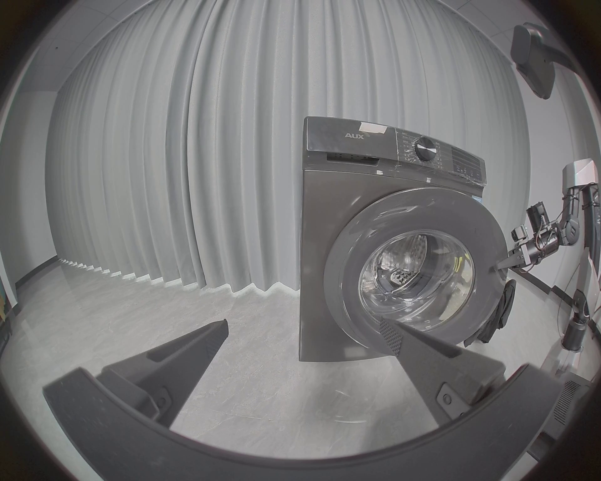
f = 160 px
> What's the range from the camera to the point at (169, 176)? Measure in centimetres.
roughly 77.1 centimeters
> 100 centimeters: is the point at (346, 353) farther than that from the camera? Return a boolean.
false
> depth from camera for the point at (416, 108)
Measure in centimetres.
roughly 69.6 centimeters
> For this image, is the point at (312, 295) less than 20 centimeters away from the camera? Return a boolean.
false
